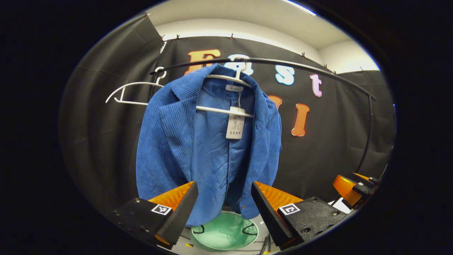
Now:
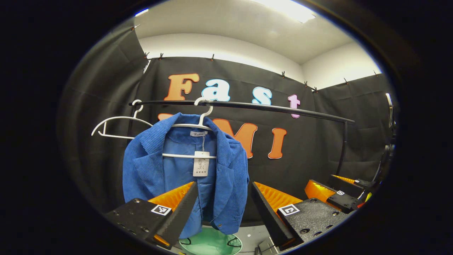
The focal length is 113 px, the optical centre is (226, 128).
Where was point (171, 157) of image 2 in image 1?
[204, 110]
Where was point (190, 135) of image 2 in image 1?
[226, 89]
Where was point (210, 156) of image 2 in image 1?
[246, 113]
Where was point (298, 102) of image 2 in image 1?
[319, 81]
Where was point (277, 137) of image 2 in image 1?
[301, 113]
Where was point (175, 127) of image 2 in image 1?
[210, 78]
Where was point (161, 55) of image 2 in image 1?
[178, 36]
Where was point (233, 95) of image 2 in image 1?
[256, 69]
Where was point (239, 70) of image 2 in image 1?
[260, 48]
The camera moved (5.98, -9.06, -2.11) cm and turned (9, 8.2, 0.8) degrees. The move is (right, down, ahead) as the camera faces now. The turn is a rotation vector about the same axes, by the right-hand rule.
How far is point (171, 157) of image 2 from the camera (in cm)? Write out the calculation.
Match in image 1: (204, 110)
Lens distortion: too large to triangulate
Depth ≈ 26.8 cm
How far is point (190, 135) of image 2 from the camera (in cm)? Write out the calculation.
Match in image 1: (226, 89)
Lens distortion: too large to triangulate
Depth ≈ 30.9 cm
